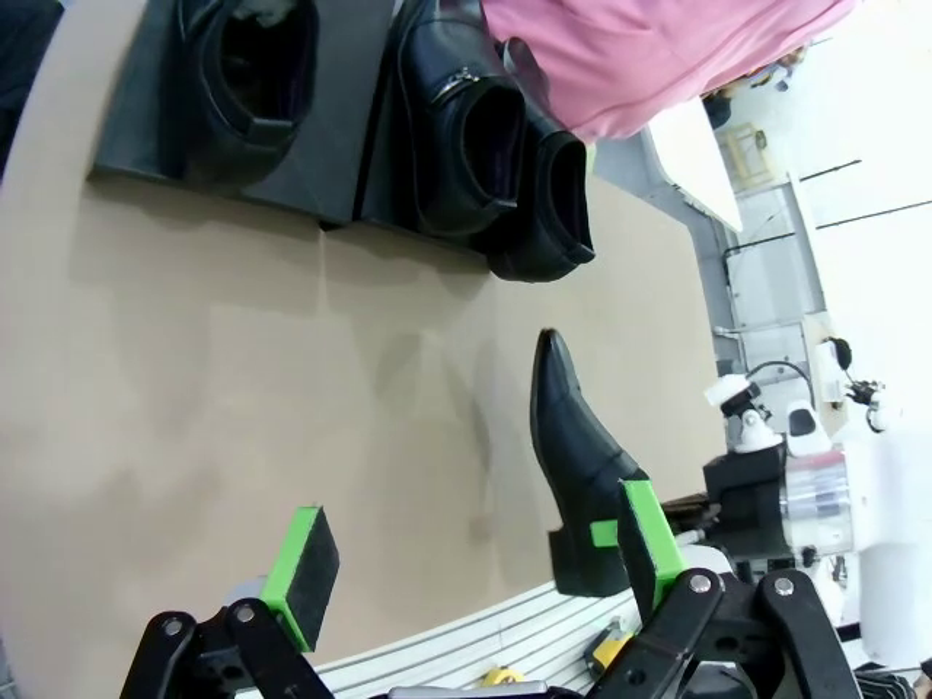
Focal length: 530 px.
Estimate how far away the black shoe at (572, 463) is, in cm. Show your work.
True span ≈ 8.2 cm
Edge pixels: (542, 468), (627, 454)
Apparent span = √((627 - 542)² + (468 - 454)²) = 86 px
Distance from the camera = focal length · true span / apparent span = 530 · 8.2 / 86 = 50.5 cm
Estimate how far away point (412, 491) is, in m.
0.484
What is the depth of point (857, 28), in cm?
287.3
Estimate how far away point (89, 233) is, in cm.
31.8
